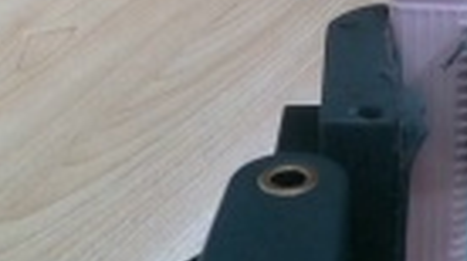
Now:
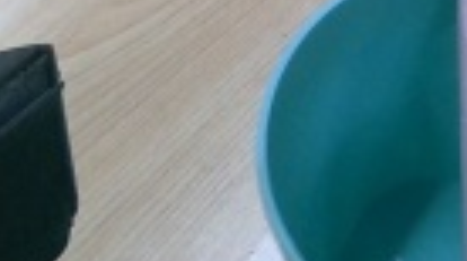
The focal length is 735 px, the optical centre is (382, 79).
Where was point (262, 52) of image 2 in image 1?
[214, 211]
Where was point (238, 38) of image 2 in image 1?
[191, 198]
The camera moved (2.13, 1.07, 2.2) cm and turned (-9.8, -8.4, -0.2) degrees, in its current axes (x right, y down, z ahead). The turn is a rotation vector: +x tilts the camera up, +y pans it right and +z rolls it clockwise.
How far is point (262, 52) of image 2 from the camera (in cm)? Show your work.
Match in image 1: (214, 211)
Lens distortion: small
With the camera's turn undone = (214, 211) rotated by (9.8, 8.4, 0.2) degrees = (326, 82)
Shift in x = 326 − 262 = 64 px
Pixels from centre = 326 − 382 = -56 px
Depth = (focal length × move right − pixels from centre × move ahead) / shift = (735 × 2.13 − (-56) × 2.2) / 64 = (1565.55 − (-123.2)) / 64 = 1688.75 / 64 = 26.4 cm
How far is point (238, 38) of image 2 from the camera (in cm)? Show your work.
Match in image 1: (191, 198)
Lens distortion: small
With the camera's turn undone = (191, 198) rotated by (9.8, 8.4, 0.2) degrees = (304, 69)
Shift in x = 304 − 238 = 66 px
Pixels from centre = 304 − 382 = -78 px
Depth = (focal length × move right − pixels from centre × move ahead) / shift = (735 × 2.13 − (-78) × 2.2) / 66 = (1565.55 − (-171.6)) / 66 = 1737.15 / 66 = 26.3 cm
